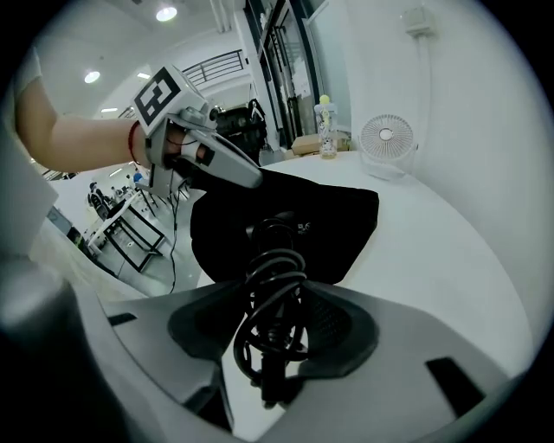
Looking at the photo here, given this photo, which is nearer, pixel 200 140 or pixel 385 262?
pixel 200 140

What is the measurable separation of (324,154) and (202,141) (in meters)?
0.513

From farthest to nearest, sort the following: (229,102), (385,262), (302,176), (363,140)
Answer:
(229,102) → (302,176) → (363,140) → (385,262)

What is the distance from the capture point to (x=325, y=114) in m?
0.377

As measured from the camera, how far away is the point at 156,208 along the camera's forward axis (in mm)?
2791

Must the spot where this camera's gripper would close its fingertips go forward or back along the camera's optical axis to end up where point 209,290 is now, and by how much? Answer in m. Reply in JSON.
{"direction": "back", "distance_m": 0.040}

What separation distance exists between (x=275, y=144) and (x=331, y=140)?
12.194 feet

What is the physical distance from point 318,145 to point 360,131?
32.4cm

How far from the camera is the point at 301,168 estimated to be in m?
0.483

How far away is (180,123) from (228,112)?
856mm

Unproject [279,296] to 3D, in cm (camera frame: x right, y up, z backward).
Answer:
(0.3, -5.2, -7.9)

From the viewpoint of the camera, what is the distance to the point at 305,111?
158.8 cm

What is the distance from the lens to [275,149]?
371.6 cm

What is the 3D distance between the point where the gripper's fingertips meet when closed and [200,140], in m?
0.153

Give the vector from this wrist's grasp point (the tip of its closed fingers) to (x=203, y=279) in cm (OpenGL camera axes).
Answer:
(-11.9, -5.7, -9.7)

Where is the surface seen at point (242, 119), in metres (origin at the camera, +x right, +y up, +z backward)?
(-0.223, 0.686, -0.775)

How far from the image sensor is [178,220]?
2.141m

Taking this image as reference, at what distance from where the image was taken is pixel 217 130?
74.1cm

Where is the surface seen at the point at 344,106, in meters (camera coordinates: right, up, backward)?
(0.658, 1.047, -0.921)

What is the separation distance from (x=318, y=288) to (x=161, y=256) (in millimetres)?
2327

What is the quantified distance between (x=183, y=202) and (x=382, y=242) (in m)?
3.361

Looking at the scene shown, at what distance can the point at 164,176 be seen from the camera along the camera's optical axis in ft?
0.429

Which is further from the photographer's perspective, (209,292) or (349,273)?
(349,273)

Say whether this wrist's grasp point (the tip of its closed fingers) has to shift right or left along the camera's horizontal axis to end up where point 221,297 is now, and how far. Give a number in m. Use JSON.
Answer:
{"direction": "left", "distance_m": 0.023}

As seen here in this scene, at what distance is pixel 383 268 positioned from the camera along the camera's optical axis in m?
0.155

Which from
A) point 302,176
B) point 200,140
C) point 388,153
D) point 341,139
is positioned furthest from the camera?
point 341,139

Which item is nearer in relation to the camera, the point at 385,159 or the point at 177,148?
the point at 177,148
